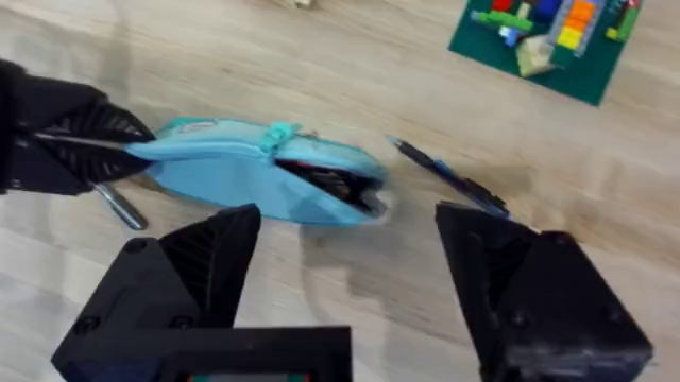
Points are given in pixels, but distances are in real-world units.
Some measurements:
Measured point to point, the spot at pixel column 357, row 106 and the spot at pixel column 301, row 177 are 116 mm apart.
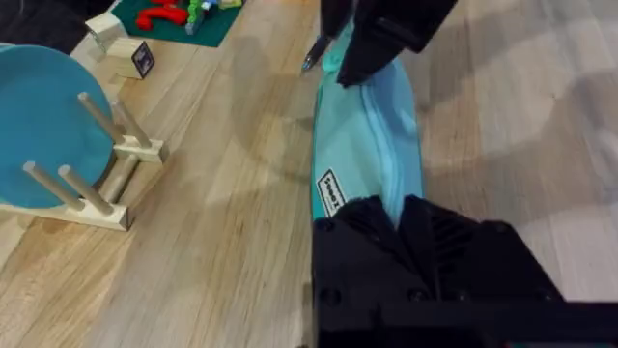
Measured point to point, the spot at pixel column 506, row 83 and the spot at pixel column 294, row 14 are 254 mm apart.
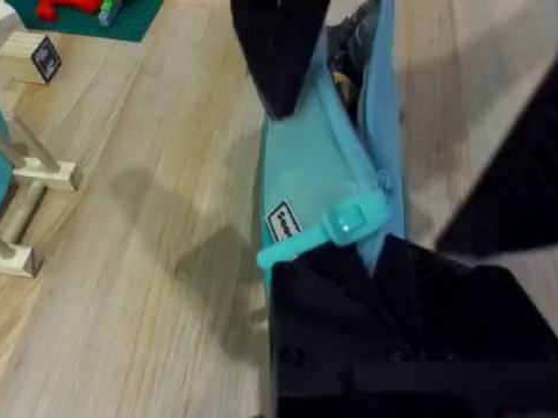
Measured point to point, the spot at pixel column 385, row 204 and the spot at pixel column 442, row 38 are 270 mm apart.
